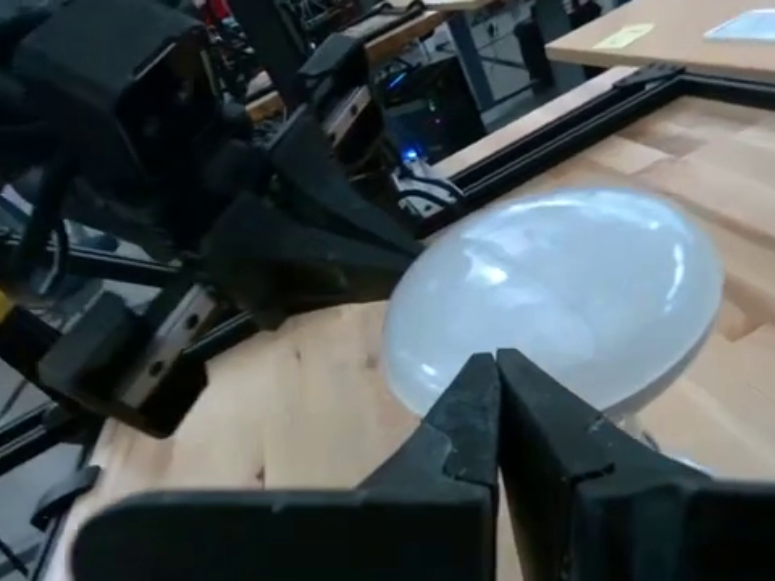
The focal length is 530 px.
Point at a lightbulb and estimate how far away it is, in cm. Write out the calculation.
Pixel: (514, 275)
Endpoints: (391, 300), (719, 303)
Apparent size = √((719 - 391)² + (303 - 300)²) = 328 px
True size ≈ 9.0 cm
Depth = focal length · true size / apparent size = 530 · 9.0 / 328 = 14.5 cm
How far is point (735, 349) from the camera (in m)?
0.301
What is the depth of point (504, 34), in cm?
354.9
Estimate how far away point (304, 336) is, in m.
0.508
